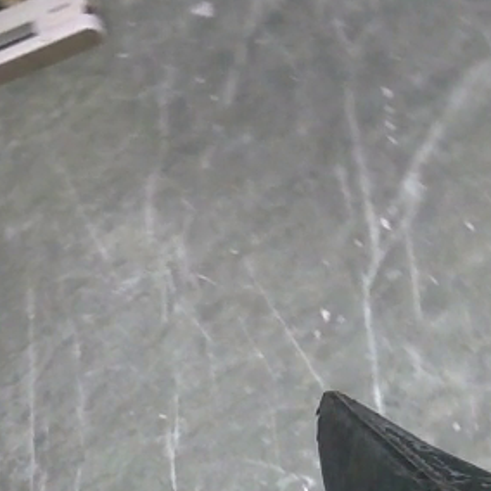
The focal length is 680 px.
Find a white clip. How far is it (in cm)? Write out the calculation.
Position in the image: (51, 26)
Edges: (16, 3), (41, 66)
Apparent size = √((41 − 16)² + (66 − 3)²) = 68 px
Real size ≈ 4.4 cm
Distance = focal length × real size / apparent size = 680 × 4.4 / 68 = 44.0 cm
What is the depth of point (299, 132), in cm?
43.6
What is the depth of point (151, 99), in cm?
46.6
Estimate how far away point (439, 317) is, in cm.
40.9
